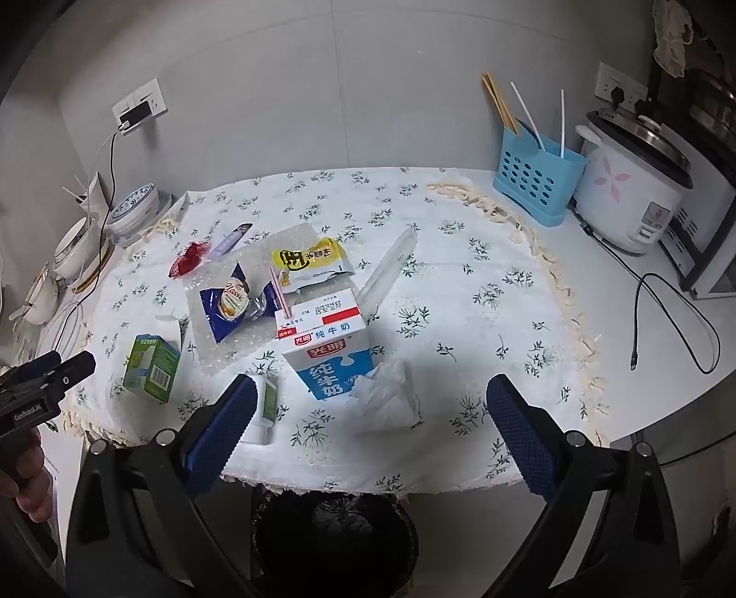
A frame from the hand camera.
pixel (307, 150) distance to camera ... 20.1 inches
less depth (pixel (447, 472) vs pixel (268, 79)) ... pixel (447, 472)
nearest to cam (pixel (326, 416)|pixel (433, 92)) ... pixel (326, 416)
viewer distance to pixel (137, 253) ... 17.4 inches
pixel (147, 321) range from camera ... 13.5 inches
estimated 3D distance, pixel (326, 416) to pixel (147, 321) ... 13.2 inches
